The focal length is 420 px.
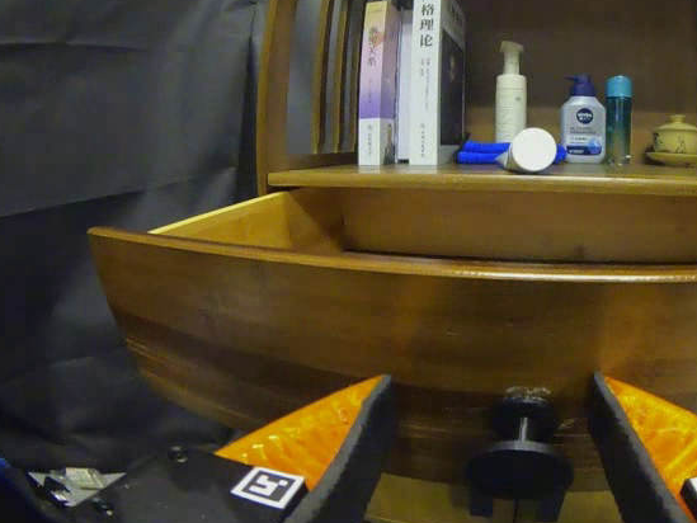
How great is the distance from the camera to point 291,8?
363 millimetres

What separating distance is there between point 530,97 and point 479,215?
307 mm

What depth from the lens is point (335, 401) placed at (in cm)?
13.8

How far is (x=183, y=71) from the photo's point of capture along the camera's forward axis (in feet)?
2.684

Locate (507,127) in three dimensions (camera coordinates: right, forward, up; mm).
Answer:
(201, 493, 204)

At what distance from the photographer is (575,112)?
44.3cm

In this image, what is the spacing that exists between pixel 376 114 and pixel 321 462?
0.448m

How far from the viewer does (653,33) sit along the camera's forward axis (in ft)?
1.408

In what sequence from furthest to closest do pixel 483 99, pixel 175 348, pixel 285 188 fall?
pixel 483 99 > pixel 285 188 > pixel 175 348

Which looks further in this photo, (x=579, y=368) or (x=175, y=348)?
(x=175, y=348)

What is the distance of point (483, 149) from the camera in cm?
46.3

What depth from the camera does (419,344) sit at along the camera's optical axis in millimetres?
148

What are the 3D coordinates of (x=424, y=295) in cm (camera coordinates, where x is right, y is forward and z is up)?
(2.5, 14.0, -1.3)

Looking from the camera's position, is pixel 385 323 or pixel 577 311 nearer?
pixel 577 311

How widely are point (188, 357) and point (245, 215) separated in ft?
0.547

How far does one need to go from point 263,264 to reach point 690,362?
168mm

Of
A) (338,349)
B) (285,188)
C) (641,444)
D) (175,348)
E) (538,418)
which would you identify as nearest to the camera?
(641,444)

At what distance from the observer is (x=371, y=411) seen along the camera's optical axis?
129 mm

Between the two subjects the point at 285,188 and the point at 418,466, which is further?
the point at 285,188

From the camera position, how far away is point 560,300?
4.74 inches

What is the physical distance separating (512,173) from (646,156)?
367mm

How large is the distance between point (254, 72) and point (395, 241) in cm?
69.0

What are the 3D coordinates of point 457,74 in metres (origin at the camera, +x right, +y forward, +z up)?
(0.134, 0.506, 0.296)
